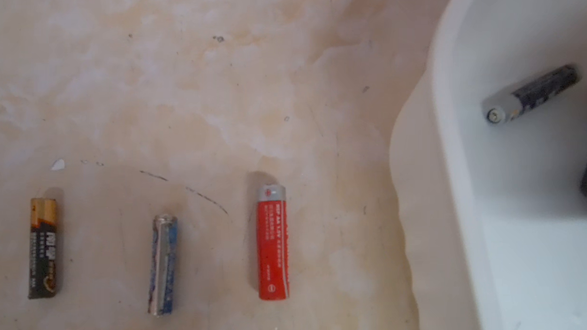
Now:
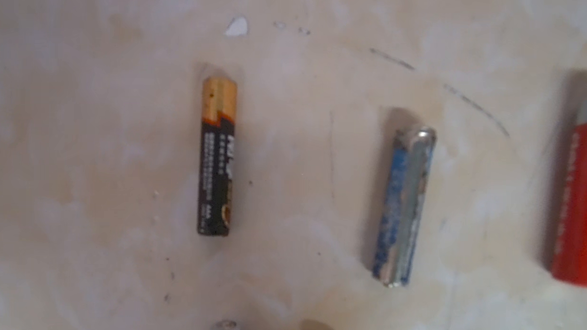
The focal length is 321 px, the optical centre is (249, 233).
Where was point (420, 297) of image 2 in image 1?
[188, 323]
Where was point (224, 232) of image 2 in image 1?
[49, 295]
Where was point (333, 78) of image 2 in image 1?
[118, 190]
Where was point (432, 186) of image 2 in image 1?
[186, 248]
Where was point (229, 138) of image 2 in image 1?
[48, 234]
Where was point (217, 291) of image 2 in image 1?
out of view
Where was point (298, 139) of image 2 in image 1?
[100, 228]
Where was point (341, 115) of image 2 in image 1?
[126, 211]
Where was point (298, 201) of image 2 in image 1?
[103, 268]
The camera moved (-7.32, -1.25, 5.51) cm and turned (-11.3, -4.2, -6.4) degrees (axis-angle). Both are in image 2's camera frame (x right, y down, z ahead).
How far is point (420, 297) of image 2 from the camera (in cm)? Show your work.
Same point in image 1: (188, 323)
Lens distortion: small, but non-square pixels can throw off triangulation
Depth by eye ≈ 10.0 cm
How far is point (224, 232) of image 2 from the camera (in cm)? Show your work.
Same point in image 1: (49, 295)
Lens distortion: small
With the camera's turn undone = (49, 295) rotated by (11.3, 4.2, 6.4) degrees = (80, 210)
Shift in x = 80 − 224 = -144 px
Pixels from centre = 80 − 249 = -169 px
Depth = (focal length × move right − pixels from centre × move ahead) / shift = (321 × (-7.32) − (-169) × 5.51) / (-144) = (-2349.72 − (-931.19)) / (-144) = -1418.53 / (-144) = 9.9 cm
